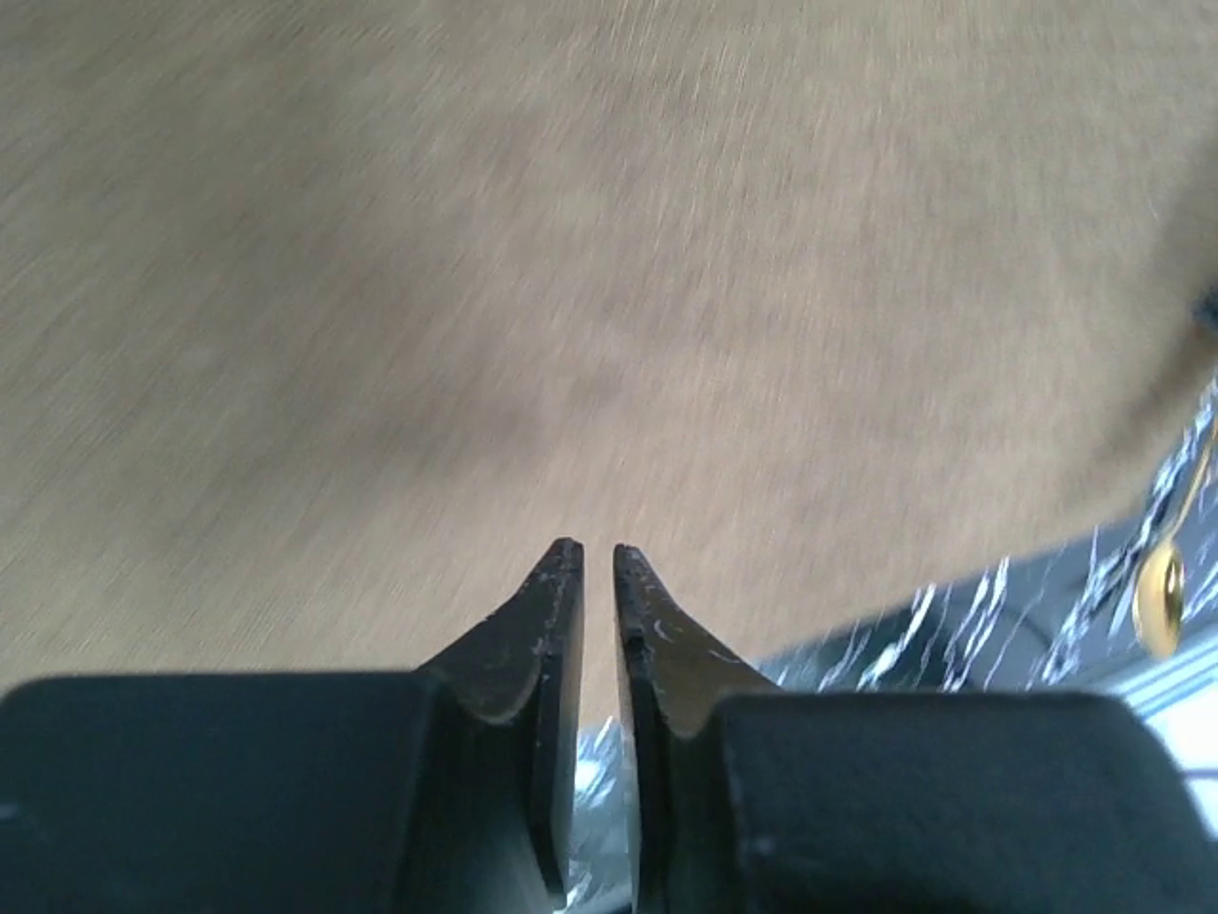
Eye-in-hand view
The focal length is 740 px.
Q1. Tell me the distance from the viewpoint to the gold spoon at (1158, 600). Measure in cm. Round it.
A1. 40 cm

